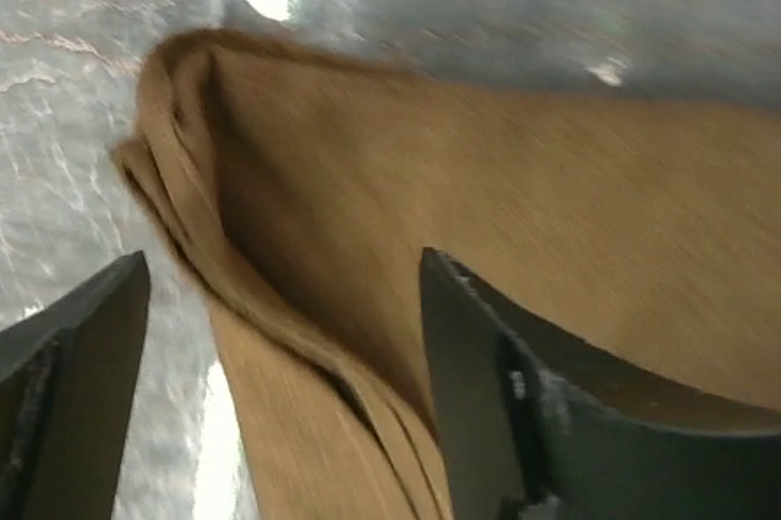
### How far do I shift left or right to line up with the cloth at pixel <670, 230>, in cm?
10.1 to the right

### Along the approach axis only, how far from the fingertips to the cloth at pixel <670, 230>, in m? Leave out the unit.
0.024

